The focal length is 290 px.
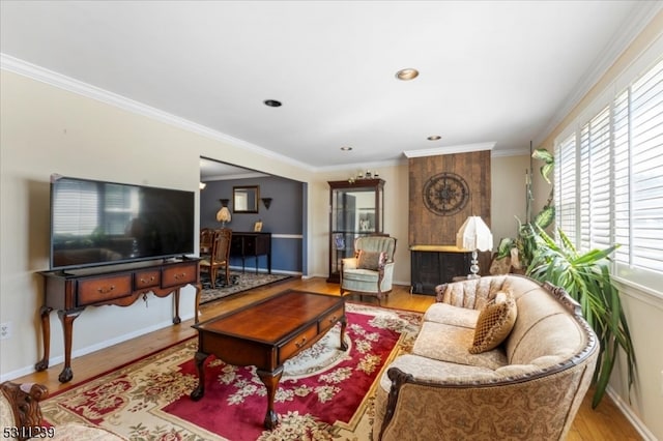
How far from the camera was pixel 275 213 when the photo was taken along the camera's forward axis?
6.95 metres

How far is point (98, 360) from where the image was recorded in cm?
251

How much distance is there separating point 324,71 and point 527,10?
4.49 ft

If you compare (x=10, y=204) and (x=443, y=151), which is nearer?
(x=10, y=204)

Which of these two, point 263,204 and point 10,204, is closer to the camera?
point 10,204

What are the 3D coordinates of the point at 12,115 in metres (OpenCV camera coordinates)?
(-2.46, -0.81, 2.26)

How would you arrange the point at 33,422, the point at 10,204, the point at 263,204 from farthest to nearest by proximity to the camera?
the point at 263,204
the point at 10,204
the point at 33,422

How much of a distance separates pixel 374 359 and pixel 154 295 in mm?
2300

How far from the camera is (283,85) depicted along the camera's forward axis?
102 inches

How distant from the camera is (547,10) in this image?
5.52 ft

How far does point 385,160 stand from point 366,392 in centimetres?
435

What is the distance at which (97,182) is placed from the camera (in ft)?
8.23

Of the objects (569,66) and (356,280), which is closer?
(569,66)

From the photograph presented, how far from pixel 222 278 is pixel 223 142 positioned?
3.04m

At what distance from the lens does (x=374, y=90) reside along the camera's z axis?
2.71 m

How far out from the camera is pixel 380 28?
184 cm

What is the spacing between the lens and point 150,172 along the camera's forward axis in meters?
3.17

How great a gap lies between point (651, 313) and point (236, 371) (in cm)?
272

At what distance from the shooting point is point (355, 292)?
14.4ft

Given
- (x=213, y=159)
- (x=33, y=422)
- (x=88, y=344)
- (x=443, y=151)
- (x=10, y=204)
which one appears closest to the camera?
(x=33, y=422)

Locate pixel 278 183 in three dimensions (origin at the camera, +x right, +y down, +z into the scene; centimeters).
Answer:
(-126, -87, 689)

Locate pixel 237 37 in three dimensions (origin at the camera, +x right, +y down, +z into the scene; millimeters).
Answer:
(-624, -1218, 1945)

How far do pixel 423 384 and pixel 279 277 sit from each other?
17.9ft
